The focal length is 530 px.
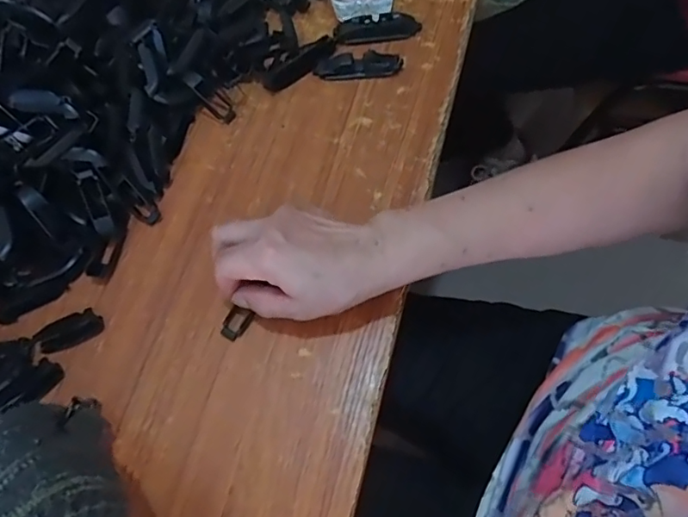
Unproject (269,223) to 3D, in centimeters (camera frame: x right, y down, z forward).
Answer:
(-5.1, -2.4, 36.4)

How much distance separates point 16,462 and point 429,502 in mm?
329

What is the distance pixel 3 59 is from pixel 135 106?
105mm

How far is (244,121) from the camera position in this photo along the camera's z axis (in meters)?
0.49

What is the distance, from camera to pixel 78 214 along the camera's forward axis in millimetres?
428

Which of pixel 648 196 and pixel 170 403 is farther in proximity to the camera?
pixel 170 403

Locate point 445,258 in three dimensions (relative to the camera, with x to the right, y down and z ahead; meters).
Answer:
(0.070, 0.000, 0.359)

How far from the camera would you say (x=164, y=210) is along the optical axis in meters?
0.46

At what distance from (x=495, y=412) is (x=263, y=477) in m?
0.23

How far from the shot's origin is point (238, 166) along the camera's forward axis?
1.538ft

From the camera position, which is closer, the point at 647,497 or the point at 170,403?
the point at 647,497

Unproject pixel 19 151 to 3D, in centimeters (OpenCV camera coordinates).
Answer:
(-25.9, -8.5, 42.7)

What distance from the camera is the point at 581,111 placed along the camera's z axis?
839 millimetres

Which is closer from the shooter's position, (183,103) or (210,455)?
(210,455)

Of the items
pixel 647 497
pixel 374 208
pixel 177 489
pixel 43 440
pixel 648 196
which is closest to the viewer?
pixel 647 497

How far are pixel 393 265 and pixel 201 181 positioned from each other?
0.674 ft

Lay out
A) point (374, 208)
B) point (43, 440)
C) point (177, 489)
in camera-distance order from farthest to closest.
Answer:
point (374, 208), point (177, 489), point (43, 440)

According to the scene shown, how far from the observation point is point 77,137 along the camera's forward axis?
42.2cm

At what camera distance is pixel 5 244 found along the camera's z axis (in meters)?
0.40

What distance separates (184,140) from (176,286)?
0.14 m

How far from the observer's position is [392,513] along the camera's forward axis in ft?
1.47

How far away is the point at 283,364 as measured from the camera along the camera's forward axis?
0.40 m

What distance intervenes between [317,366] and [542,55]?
62.4 centimetres
